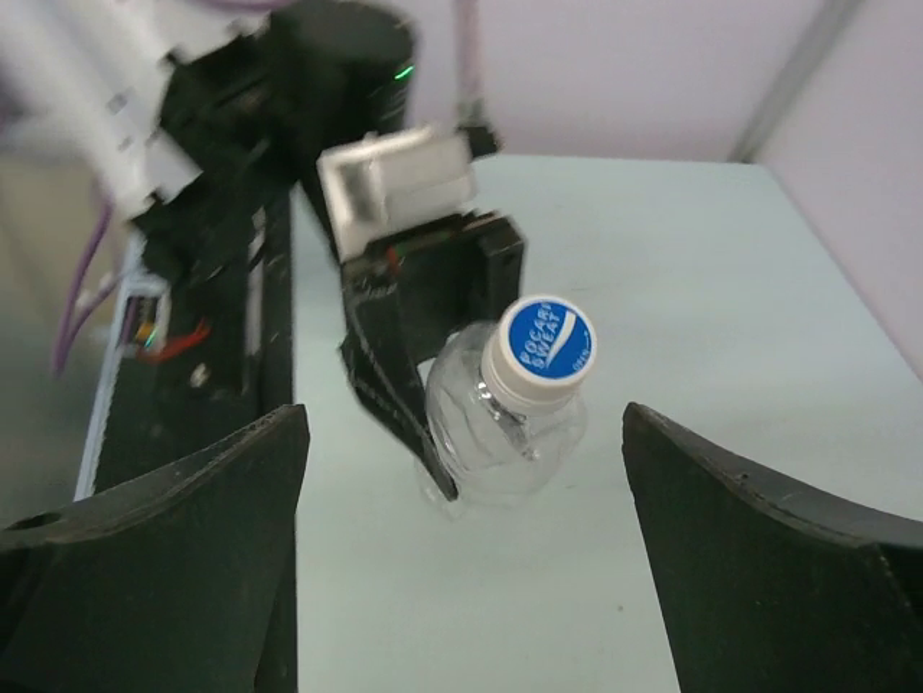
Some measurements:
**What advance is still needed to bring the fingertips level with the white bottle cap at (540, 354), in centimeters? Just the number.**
1.8

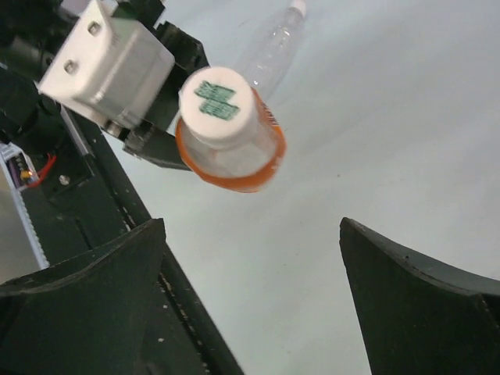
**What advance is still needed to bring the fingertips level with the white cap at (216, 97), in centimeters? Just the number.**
2.2

